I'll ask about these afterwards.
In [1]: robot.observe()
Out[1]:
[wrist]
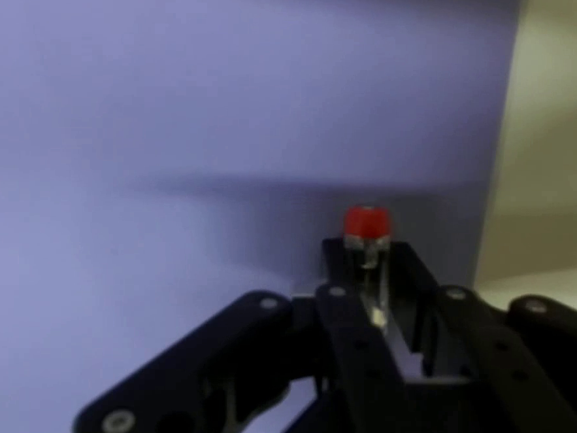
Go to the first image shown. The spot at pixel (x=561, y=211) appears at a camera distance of 17.5 cm.
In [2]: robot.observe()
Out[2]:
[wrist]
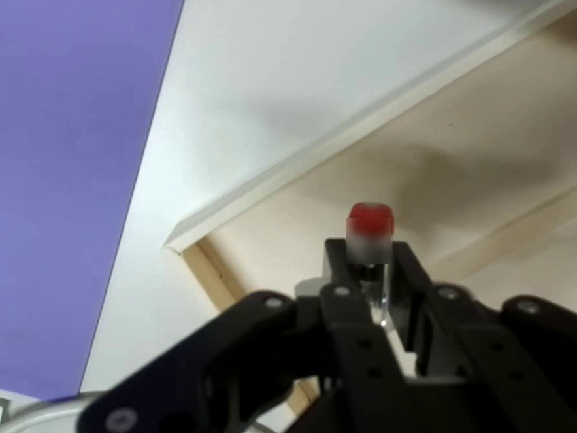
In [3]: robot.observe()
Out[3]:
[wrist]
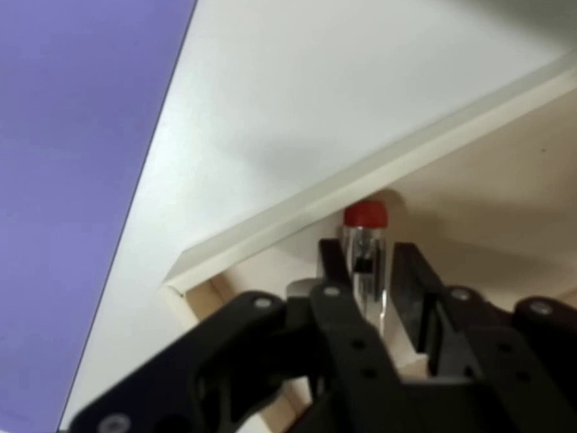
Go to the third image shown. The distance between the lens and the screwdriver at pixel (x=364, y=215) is 17.2 cm.
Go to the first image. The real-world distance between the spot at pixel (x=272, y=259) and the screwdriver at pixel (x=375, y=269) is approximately 3.8 cm.
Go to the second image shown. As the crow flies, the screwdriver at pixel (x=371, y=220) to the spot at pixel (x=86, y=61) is 14.4 cm.
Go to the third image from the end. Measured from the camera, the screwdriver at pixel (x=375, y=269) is 16.2 cm away.
